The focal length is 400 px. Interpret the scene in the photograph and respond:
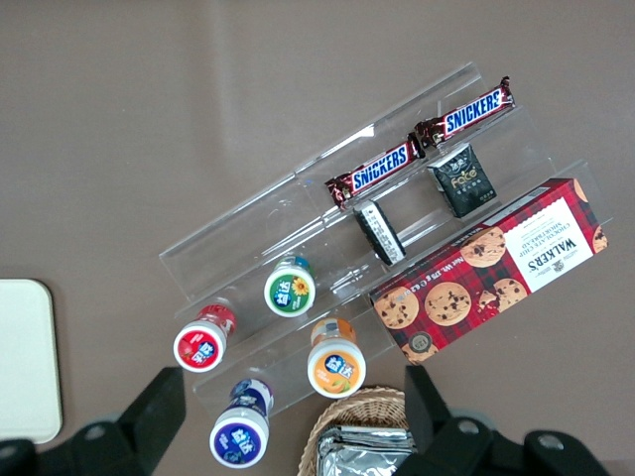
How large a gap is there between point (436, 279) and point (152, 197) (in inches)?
15.97

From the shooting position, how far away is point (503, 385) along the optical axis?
0.610 metres

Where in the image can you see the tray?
(25,357)

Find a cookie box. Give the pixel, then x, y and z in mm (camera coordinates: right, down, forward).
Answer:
[496,268], at (175, 34, 400)

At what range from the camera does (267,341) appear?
54.0 cm

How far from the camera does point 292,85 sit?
55.1 cm

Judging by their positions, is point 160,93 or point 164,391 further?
point 160,93

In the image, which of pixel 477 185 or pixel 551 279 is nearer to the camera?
pixel 551 279

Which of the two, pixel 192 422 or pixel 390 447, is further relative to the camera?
pixel 192 422

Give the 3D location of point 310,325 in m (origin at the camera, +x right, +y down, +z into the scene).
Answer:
(-0.018, 0.123, 0.531)

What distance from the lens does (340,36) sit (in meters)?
0.543

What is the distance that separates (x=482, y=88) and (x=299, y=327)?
16.21 inches

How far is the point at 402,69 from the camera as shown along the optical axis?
0.549 m

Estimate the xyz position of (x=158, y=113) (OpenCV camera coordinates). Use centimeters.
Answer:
(-23.0, -17.0, 55.1)

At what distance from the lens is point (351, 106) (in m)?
0.556

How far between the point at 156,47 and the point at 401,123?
1.155 ft

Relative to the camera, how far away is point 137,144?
555 mm

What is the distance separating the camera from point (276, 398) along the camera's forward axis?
0.524 meters

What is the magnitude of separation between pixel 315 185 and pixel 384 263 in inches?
6.08
